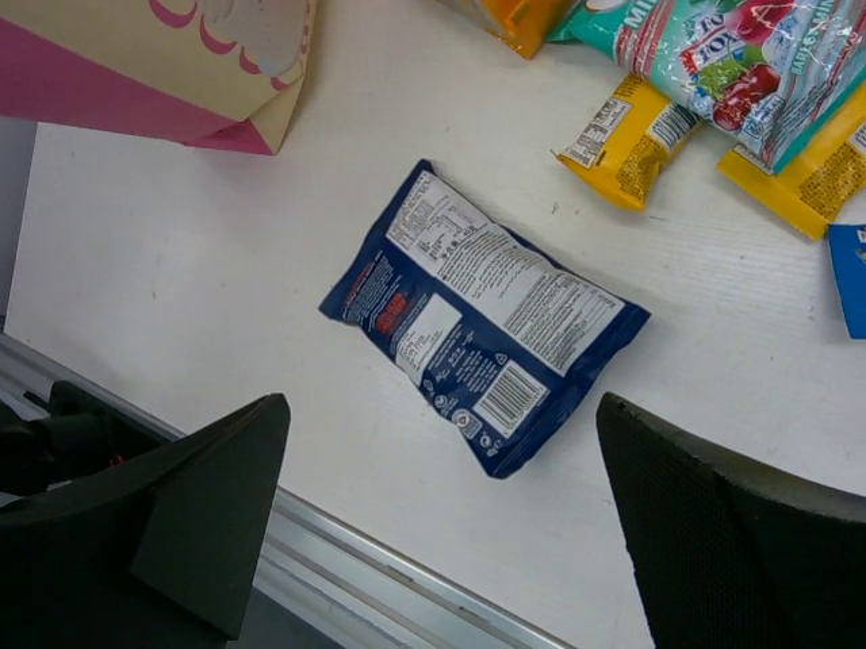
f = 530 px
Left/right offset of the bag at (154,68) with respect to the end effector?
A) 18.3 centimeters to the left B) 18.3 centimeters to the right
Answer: A)
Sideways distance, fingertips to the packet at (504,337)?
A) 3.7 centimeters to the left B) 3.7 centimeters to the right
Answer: B)
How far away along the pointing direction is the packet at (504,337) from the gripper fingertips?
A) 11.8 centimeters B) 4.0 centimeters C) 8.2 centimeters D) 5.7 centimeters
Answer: A)
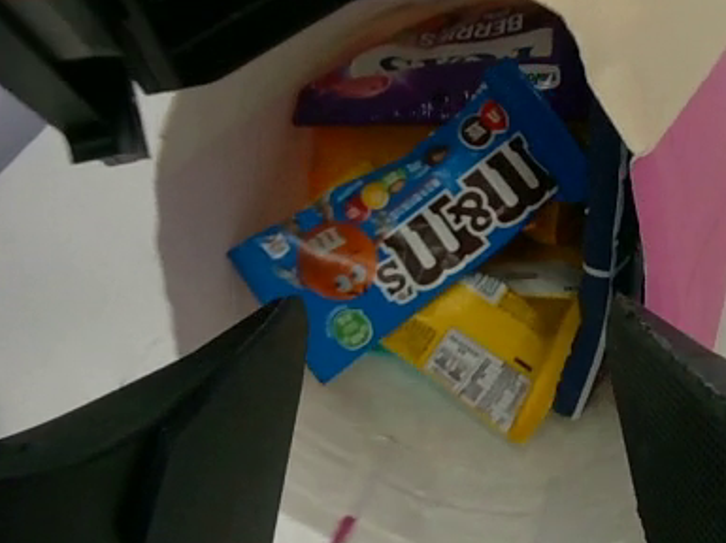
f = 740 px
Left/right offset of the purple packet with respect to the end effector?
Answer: 1.5 centimeters to the left
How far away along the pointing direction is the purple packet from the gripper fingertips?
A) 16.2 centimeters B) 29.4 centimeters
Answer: A)
